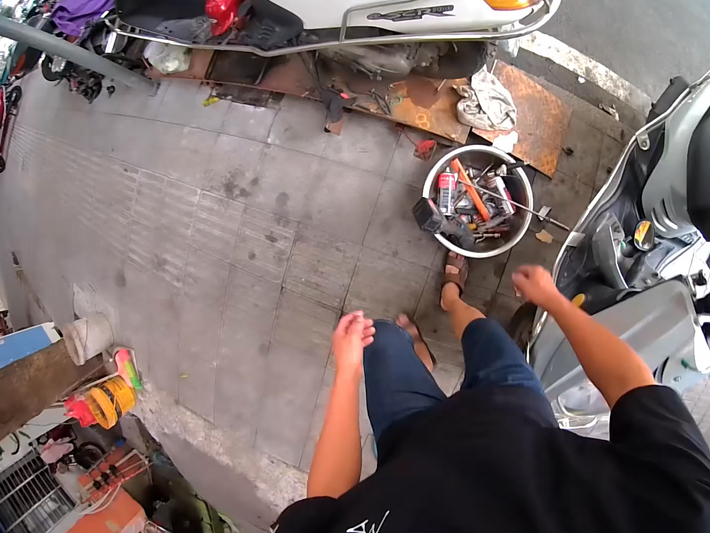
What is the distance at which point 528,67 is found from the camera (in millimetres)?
1052

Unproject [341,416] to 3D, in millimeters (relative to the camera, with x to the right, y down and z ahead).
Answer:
(-29, 251, 481)

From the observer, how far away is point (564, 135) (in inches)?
39.26

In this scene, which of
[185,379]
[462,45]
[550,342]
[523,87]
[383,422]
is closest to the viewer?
[383,422]

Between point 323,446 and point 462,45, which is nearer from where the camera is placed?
point 323,446

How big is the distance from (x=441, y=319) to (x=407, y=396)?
0.70 metres

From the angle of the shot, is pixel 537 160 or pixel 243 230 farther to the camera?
pixel 243 230

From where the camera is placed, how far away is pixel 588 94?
0.97 meters

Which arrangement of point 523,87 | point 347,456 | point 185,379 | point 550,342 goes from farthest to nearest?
point 185,379, point 523,87, point 550,342, point 347,456

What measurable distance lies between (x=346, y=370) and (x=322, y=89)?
40.01 inches

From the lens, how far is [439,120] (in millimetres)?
1009

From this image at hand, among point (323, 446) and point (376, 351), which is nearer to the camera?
point (323, 446)

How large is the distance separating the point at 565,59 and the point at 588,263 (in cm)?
101.4

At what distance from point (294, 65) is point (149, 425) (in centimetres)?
237.9

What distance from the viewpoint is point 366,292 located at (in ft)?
4.24

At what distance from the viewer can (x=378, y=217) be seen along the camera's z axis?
1.23 meters

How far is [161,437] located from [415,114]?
250.1 cm

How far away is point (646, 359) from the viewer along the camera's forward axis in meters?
0.41

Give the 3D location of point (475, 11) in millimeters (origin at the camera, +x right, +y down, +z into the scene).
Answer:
(214, -504, 422)

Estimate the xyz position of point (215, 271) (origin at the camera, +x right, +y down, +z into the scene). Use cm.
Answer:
(-69.0, 2.4, 141.6)

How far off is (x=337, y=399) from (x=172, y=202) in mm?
1449

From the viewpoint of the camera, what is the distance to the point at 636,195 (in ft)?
2.35

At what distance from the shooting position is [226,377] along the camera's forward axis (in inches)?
59.12
